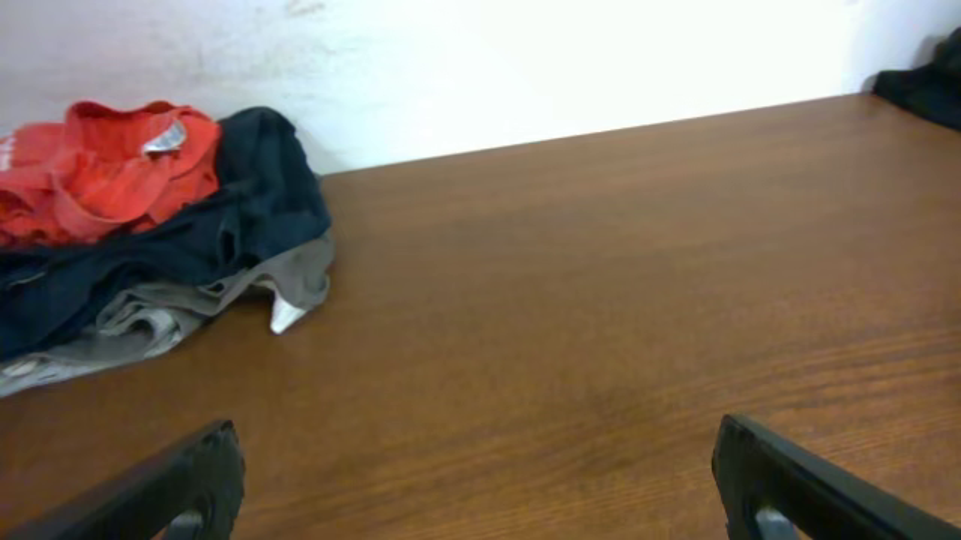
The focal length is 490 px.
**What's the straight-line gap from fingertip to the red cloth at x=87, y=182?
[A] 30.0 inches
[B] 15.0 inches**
B

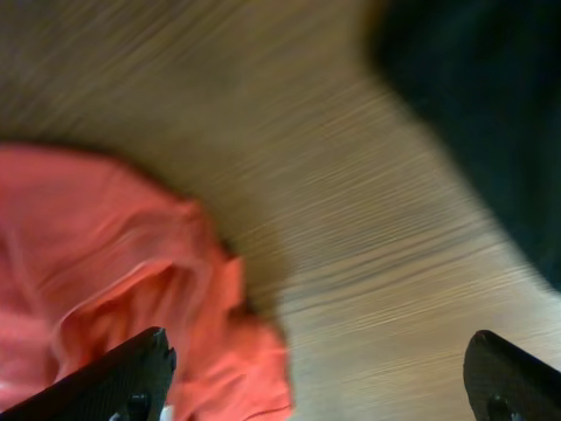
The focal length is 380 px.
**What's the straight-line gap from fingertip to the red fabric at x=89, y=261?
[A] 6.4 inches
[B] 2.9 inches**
A

